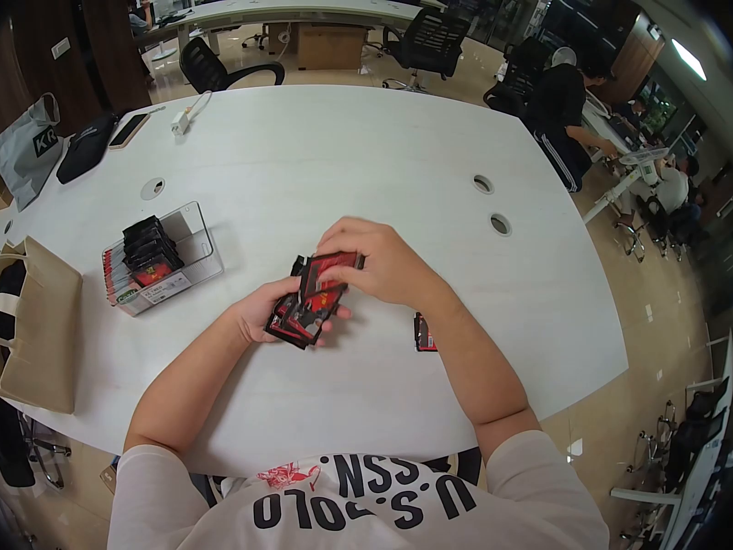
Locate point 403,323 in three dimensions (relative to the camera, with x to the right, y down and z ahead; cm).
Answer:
(6.0, 7.8, 44.7)

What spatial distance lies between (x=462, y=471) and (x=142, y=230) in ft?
2.503

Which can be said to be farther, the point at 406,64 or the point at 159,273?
the point at 406,64

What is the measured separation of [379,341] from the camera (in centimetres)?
42.7

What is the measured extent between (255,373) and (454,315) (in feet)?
0.944

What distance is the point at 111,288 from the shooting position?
298 millimetres

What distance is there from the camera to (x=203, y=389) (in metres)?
0.296

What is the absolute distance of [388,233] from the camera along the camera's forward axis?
11.92 inches

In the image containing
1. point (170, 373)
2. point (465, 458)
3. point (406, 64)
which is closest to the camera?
point (170, 373)

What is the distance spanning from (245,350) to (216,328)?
55mm

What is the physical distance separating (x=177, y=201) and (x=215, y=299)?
0.253 meters

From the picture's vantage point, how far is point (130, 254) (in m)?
0.309

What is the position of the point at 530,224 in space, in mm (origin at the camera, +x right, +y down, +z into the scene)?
(412, -124, 609)

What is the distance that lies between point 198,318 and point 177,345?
0.056m

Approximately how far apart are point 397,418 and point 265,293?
261 mm

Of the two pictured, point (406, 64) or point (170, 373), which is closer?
point (170, 373)

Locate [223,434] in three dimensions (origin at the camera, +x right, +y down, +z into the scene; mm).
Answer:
(-202, 231, 317)

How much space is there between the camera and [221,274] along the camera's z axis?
430 millimetres

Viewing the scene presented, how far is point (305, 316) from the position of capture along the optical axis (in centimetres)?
34.4

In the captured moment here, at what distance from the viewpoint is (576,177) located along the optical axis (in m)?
1.421

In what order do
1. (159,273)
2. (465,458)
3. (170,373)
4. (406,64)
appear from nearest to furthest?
(170,373) → (159,273) → (465,458) → (406,64)

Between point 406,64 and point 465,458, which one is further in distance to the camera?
point 406,64

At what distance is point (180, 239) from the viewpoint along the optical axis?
432mm
